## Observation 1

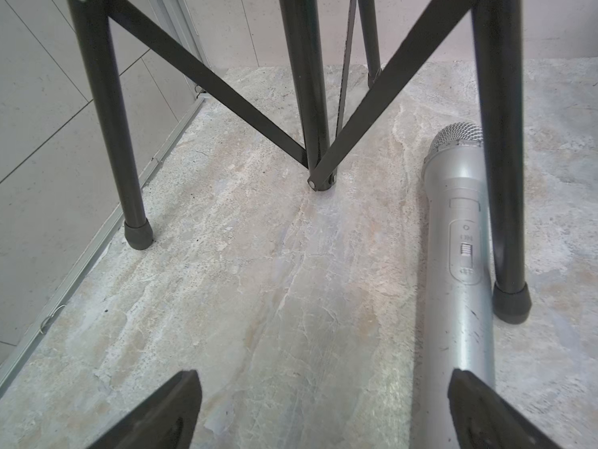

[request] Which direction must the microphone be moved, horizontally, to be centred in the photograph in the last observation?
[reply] left
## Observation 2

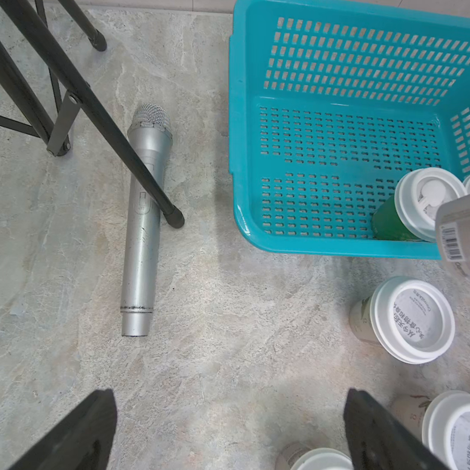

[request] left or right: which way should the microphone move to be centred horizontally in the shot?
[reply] right
